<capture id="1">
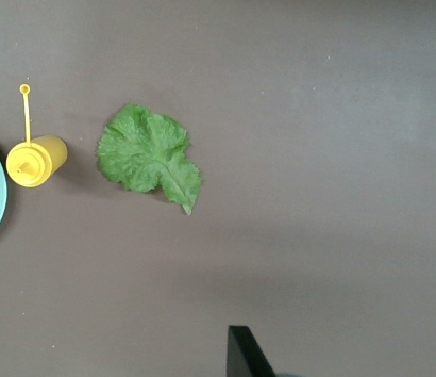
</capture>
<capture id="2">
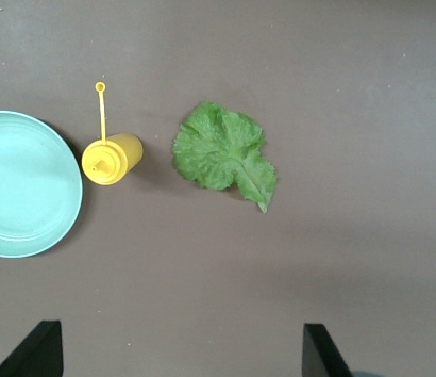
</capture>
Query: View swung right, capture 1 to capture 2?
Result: no
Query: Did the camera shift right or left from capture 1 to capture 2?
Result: left
